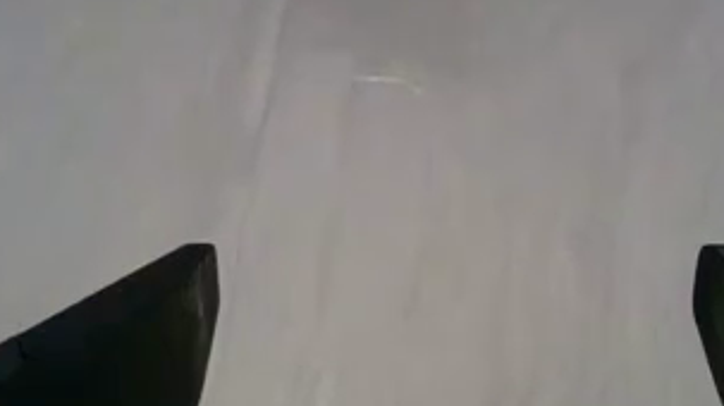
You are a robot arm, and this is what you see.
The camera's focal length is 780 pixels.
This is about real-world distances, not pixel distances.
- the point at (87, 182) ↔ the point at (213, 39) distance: 2.7 inches
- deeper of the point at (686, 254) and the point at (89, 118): the point at (89, 118)
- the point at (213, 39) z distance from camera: 11.0 inches
